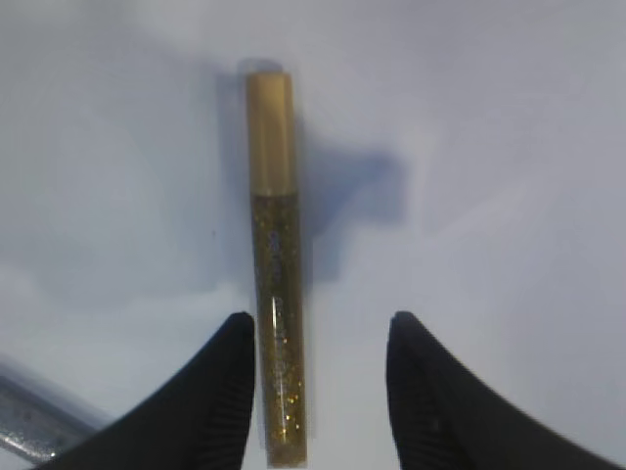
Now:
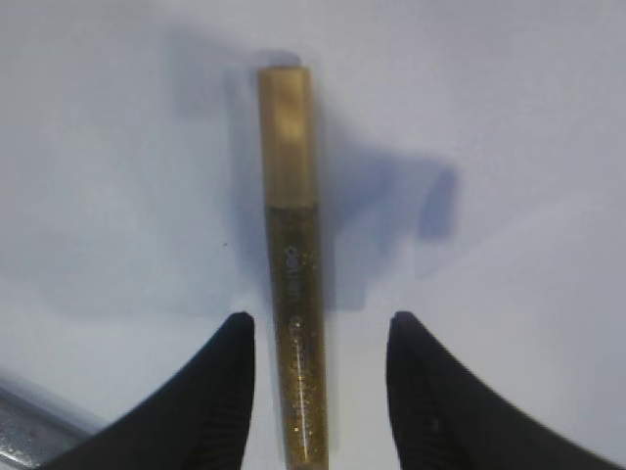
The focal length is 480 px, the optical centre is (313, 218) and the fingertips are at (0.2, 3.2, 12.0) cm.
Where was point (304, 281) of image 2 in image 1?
[285, 264]
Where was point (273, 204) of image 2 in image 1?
[258, 192]
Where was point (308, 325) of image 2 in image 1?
[288, 307]
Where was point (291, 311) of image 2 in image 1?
[273, 293]
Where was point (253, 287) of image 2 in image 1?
[238, 271]
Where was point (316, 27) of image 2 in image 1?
[296, 39]
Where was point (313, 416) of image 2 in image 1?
[292, 395]
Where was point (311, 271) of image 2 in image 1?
[291, 255]
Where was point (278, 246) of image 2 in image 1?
[261, 231]
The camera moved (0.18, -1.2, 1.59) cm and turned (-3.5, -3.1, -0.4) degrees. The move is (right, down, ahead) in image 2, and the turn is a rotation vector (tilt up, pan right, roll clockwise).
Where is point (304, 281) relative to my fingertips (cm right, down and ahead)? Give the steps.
Same point in image 1: (285, 264)
Lens distortion: small
Corrected for the turn = (285, 264) rotated by (3.5, 3.1, 0.4) degrees = (311, 234)
Parallax in y = 234 - 281 = -47 px
Pixels from centre = 234 - 218 = 16 px
Depth = (focal length * move down - pixels from centre * move ahead) / parallax = (480 * (-1.2) - 16 * 1.59) / (-47) = (-576 - 25.44) / (-47) = -601.44 / (-47) = 12.8 cm
Right of the camera = (x - centre x) * depth / focal length = (304 - 313) * 12.8 / 480 = -0.2 cm
Down from the camera = (y - centre y) * depth / focal length = (281 - 218) * 12.8 / 480 = 1.7 cm
Offset = (right, down, depth) - fingertips = (-0.2, 1.7, 12.8) - (0.2, 3.2, 12.0) = (-0.4, -1.5, 0.8) cm
Between the fingers? maybe
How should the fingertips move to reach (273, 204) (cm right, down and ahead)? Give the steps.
Same point in image 1: (258, 192)
Lens distortion: small
Corrected for the turn = (258, 192) rotated by (3.5, 3.1, 0.4) degrees = (284, 162)
Parallax in y = 162 - 204 = -42 px
Pixels from centre = 162 - 218 = -56 px
Depth = (focal length * move down - pixels from centre * move ahead) / parallax = (480 * (-1.2) - (-56) * 1.59) / (-42) = (-576 - (-89.04)) / (-42) = -486.96 / (-42) = 11.6 cm
Right of the camera = (x - centre x) * depth / focal length = (273 - 313) * 11.6 / 480 = -1.0 cm
Down from the camera = (y - centre y) * depth / focal length = (204 - 218) * 11.6 / 480 = -0.3 cm
Offset = (right, down, depth) - fingertips = (-1.0, -0.3, 11.6) - (0.2, 3.2, 12.0) = (-1.2, -3.5, -0.4) cm
Between the fingers? no
